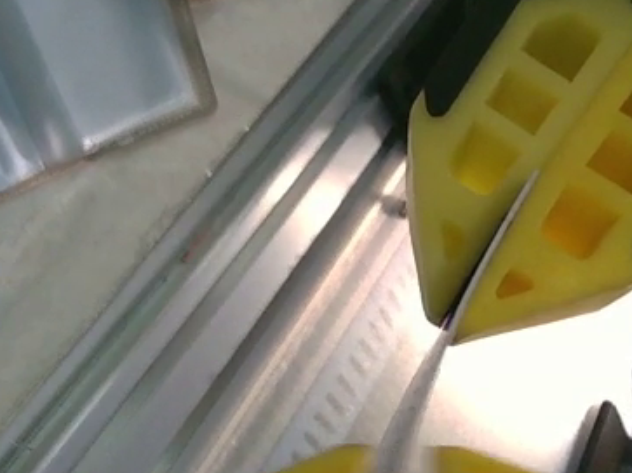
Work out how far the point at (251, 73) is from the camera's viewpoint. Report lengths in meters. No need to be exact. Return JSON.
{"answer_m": 0.30}
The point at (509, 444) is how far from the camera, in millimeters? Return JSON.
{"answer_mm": 490}
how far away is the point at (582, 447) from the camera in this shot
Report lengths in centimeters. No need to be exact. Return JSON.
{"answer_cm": 59}
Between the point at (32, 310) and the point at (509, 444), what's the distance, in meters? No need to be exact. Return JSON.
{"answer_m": 0.37}
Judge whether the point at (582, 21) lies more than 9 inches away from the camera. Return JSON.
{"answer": false}
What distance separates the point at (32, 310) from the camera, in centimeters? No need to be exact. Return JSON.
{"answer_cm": 24}
